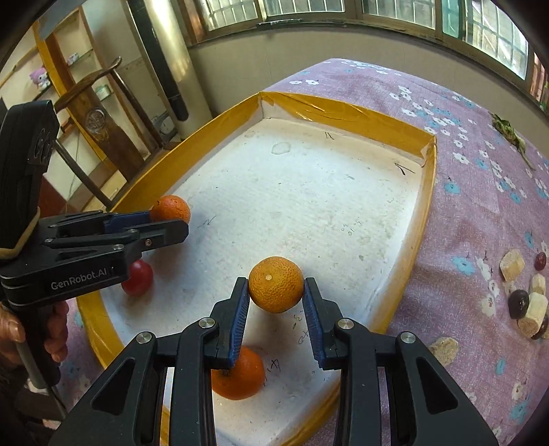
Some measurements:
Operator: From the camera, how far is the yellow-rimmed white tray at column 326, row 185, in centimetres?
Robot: Close to 18.3cm.
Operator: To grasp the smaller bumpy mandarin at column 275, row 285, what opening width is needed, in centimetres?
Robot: Somewhere near 2.9cm.
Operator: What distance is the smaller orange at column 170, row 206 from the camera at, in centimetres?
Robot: It's roughly 15.4cm from the lens.
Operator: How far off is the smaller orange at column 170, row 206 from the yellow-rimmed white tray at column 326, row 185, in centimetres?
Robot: approx 13.5cm
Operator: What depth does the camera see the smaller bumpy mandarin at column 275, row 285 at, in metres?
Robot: 0.103m.
